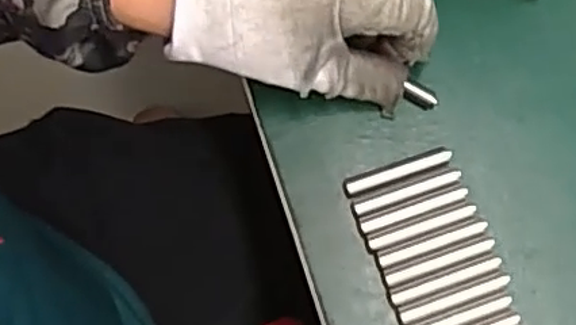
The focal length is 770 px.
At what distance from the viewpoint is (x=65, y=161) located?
49.3cm

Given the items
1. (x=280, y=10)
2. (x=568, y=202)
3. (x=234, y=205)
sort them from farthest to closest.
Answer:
(x=234, y=205), (x=568, y=202), (x=280, y=10)

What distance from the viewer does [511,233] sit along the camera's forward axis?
0.33m

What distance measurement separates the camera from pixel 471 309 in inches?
12.59

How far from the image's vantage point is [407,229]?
0.33 metres

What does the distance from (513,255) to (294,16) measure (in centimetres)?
13.5

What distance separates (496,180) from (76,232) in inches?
10.19

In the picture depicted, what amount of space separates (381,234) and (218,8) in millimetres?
116

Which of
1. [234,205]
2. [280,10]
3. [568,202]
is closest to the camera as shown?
[280,10]

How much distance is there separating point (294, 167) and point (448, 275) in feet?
0.26

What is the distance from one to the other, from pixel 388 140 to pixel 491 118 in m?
0.05

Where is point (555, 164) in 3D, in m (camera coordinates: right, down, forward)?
(0.118, 0.001, 0.338)

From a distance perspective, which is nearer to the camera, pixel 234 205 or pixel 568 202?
pixel 568 202

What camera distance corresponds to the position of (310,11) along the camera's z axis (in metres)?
0.30

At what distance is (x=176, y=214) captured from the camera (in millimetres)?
476

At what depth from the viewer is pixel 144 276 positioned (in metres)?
0.47

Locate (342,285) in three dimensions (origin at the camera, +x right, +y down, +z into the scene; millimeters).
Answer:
(23, 51, 329)

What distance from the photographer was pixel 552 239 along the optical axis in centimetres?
32.8

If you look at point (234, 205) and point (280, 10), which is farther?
point (234, 205)

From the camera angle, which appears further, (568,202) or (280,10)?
(568,202)

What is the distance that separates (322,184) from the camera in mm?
338

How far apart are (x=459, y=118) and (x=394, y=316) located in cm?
9.1

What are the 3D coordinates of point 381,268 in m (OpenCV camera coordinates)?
(0.040, 0.044, 0.326)
